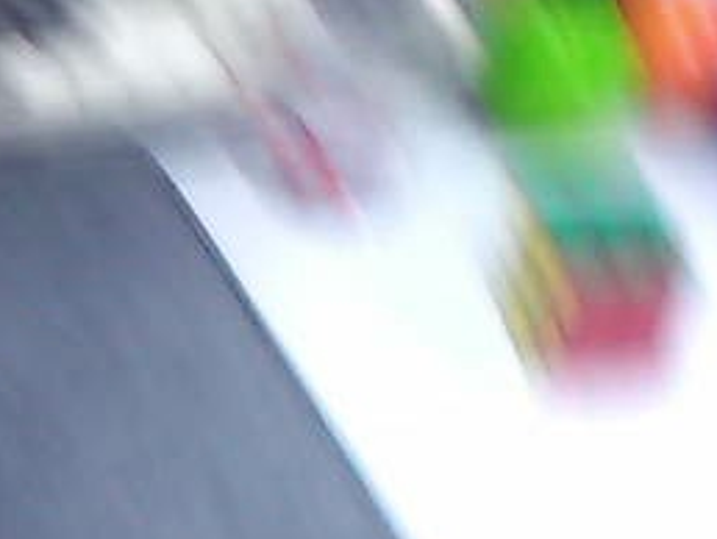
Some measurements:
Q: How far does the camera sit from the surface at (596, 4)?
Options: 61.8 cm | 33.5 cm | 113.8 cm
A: 61.8 cm
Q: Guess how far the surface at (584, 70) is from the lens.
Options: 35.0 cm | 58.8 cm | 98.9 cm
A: 58.8 cm
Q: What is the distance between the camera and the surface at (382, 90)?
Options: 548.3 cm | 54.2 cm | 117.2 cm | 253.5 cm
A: 54.2 cm
